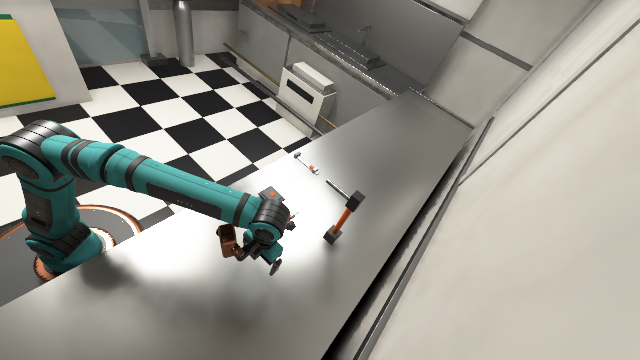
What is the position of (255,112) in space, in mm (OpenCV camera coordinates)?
(-763, -798, 2879)

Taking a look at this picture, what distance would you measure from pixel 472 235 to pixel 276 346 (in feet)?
1.970

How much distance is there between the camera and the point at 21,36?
66.90 inches

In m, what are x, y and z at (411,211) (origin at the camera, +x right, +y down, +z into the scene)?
(0.452, 0.156, 1.204)

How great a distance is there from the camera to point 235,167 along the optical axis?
2249 millimetres

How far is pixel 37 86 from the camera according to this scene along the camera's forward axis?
1919 millimetres

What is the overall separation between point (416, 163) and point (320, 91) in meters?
1.418

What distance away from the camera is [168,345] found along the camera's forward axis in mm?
620

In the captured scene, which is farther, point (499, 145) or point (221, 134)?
point (221, 134)

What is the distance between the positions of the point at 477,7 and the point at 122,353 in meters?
3.137

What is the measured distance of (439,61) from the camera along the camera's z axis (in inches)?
96.78

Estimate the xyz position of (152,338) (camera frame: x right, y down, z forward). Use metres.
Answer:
(-0.427, 0.404, 0.620)

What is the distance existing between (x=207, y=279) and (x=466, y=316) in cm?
68.6

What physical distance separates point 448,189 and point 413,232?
30.0 centimetres

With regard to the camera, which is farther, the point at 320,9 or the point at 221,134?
the point at 320,9

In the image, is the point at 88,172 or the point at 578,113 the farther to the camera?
the point at 578,113

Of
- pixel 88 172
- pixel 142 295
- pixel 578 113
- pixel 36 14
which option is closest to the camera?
pixel 88 172

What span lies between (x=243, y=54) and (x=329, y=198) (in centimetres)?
297.5

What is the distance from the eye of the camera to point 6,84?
1790mm

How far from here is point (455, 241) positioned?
25.72 inches

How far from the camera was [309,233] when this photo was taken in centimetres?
95.4

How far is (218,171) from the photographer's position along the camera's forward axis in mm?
2163

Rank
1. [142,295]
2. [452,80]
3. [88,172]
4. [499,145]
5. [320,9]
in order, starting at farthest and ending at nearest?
[320,9]
[452,80]
[499,145]
[142,295]
[88,172]
